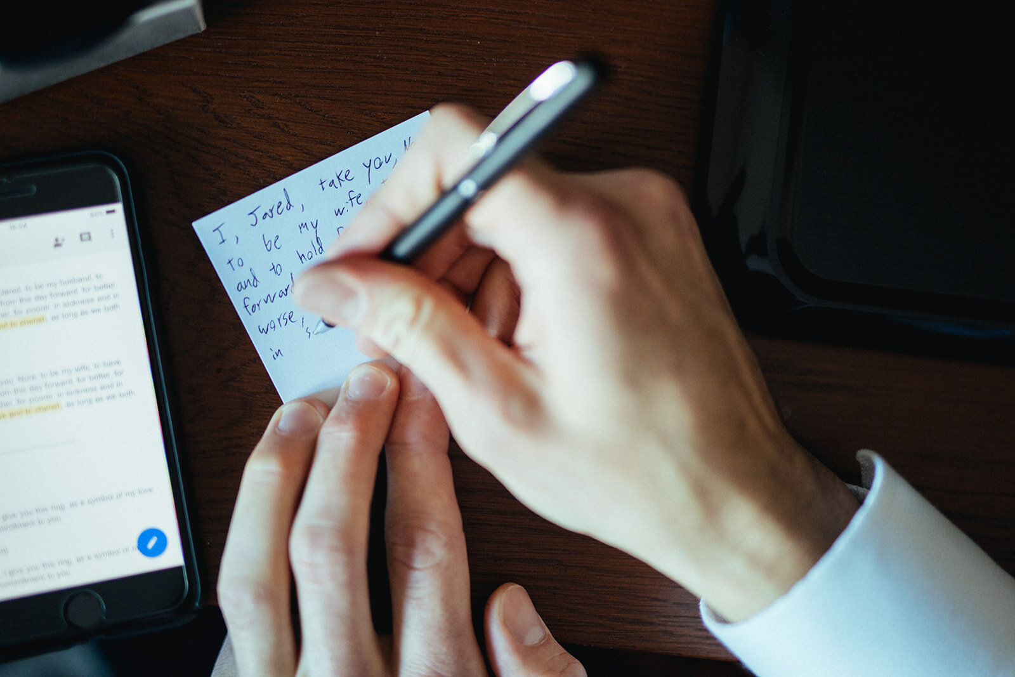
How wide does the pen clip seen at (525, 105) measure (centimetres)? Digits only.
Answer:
0.6
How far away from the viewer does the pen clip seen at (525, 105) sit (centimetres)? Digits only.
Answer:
20.6
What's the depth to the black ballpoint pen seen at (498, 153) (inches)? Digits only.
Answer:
8.0
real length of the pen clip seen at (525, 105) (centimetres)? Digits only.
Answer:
3.7
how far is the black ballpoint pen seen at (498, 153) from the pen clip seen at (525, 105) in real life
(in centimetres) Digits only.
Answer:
1.7
